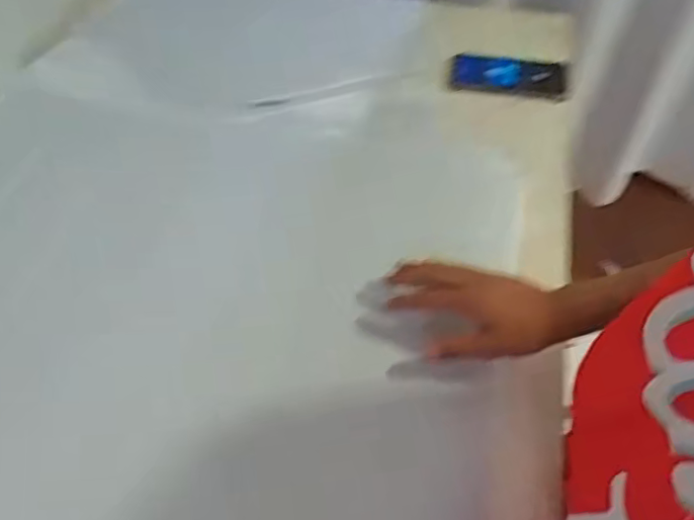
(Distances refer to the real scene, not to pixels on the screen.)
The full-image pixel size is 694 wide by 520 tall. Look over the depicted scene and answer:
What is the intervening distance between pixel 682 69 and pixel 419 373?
818 mm

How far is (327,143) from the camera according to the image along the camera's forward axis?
794mm

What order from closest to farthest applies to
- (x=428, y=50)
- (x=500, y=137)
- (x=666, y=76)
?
(x=500, y=137) → (x=428, y=50) → (x=666, y=76)

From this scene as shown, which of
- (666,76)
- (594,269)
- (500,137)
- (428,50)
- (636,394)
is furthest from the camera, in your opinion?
(594,269)

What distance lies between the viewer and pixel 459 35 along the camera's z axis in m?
0.923

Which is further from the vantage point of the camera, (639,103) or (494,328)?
(639,103)

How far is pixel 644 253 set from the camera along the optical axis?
1263mm

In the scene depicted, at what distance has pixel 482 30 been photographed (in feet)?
3.050

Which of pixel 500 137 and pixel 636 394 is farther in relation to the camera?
pixel 500 137

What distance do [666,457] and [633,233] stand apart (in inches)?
42.98

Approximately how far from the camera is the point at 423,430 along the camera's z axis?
1.751 ft

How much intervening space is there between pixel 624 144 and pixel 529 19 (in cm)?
41.4

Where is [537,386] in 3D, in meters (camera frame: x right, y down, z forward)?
(0.176, 0.117, 0.540)

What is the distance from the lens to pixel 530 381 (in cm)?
54.2

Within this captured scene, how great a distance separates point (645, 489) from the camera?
29.7 centimetres

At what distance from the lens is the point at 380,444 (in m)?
0.529

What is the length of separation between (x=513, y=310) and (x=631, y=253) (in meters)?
0.885

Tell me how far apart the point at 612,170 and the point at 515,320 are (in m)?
0.853

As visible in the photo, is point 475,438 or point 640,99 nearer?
point 475,438

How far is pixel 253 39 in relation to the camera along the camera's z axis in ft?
3.186

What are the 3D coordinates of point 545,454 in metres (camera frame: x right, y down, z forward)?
(0.175, 0.172, 0.516)

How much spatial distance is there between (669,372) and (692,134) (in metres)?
1.007

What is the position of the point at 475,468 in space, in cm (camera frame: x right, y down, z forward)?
(11.4, 18.5, 51.8)
